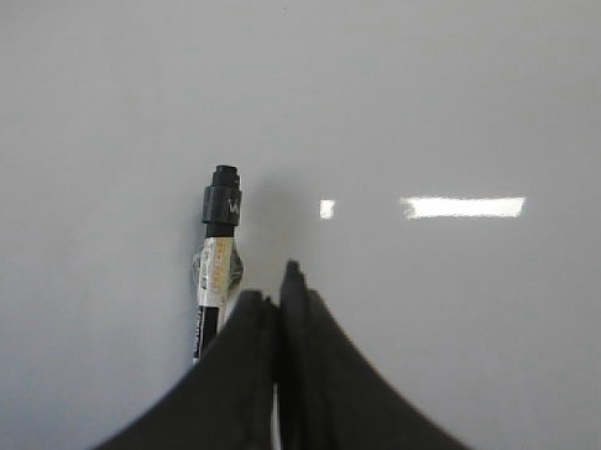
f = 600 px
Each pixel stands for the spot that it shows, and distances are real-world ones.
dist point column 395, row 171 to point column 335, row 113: 5.1 cm
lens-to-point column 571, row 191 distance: 37.3 cm
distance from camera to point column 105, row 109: 36.6 cm
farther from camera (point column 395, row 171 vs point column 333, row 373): Point column 395, row 171
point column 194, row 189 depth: 36.6 cm
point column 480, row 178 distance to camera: 37.2 cm
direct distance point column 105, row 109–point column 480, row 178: 23.2 cm
